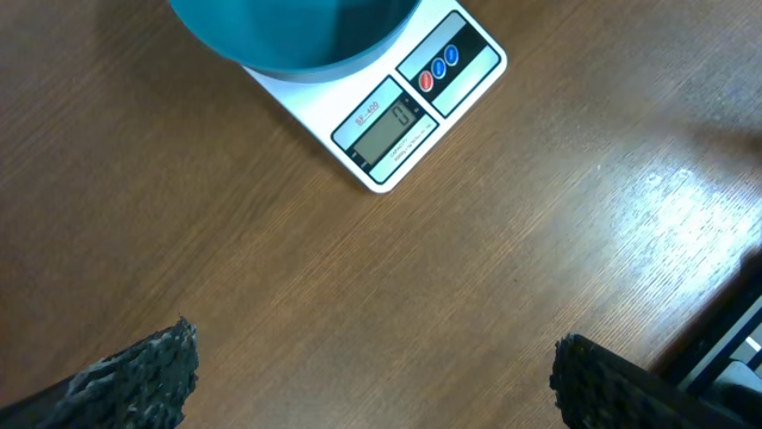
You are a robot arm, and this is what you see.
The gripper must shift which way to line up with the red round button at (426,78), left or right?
right

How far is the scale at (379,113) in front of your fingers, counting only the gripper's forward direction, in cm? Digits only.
23.2

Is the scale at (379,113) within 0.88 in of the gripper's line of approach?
yes

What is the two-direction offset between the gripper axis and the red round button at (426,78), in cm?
right by 3.5 / up by 3.6

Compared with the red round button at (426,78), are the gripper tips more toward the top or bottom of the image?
bottom

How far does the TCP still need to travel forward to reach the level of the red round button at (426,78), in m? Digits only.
0.247

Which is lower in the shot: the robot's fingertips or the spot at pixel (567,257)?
the robot's fingertips

